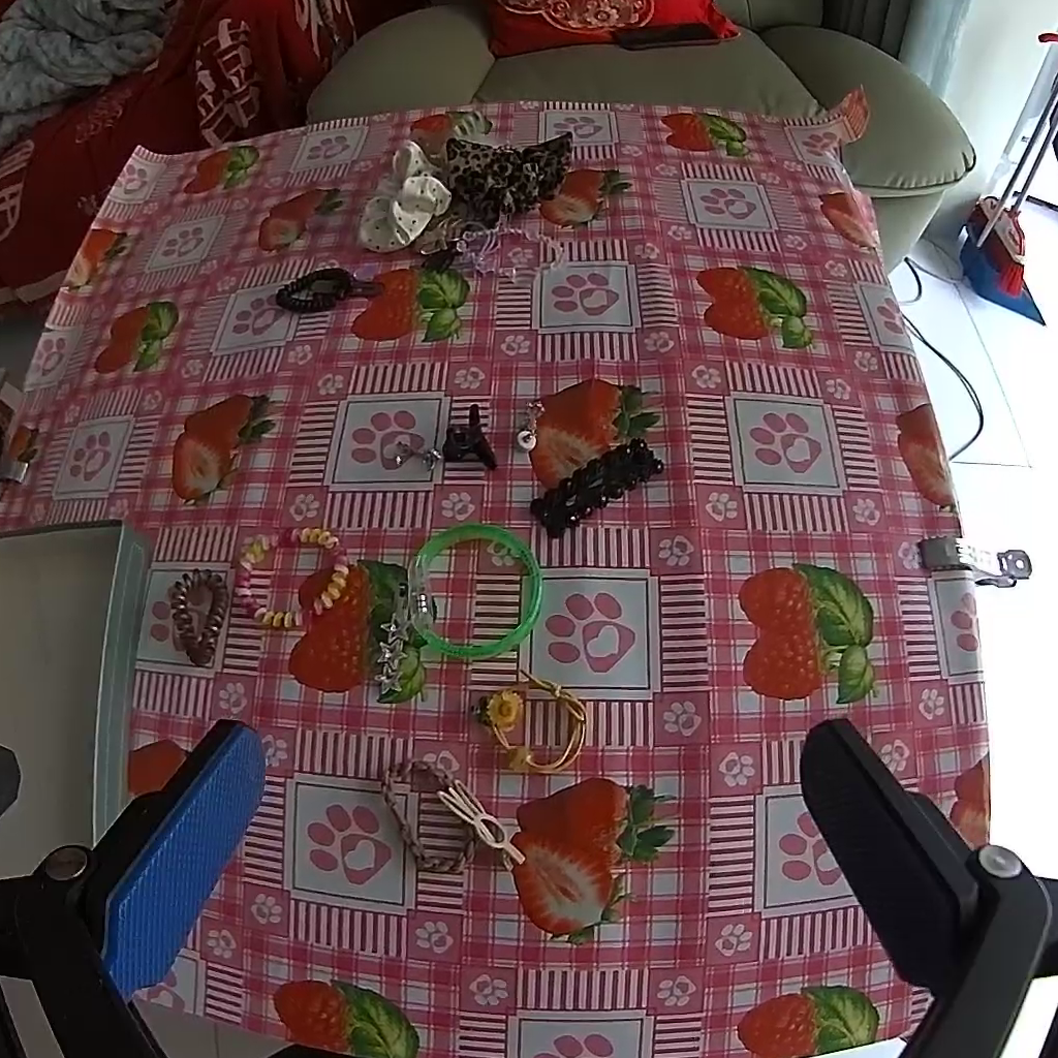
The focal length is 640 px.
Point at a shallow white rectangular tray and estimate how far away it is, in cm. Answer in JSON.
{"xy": [38, 613], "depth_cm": 36.2}
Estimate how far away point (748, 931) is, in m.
0.277
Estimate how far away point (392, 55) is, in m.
0.743
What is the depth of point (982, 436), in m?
1.011
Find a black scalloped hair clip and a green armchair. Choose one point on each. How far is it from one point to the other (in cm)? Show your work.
Black scalloped hair clip: pixel (624, 468), depth ≈ 37.4 cm
Green armchair: pixel (784, 53), depth ≈ 78.4 cm
Difference in the image plane ≈ 88.8 cm
Depth difference = 78.4 - 37.4 = 41.0 cm
Total distance = √(difference in the image plane² + depth difference²) = √(88.8² + 41.0²) = 97.8 cm
